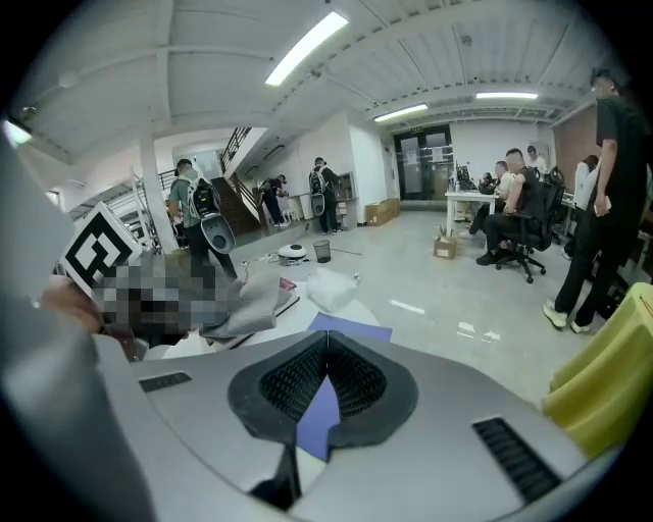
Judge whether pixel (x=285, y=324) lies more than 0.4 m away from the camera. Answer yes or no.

No

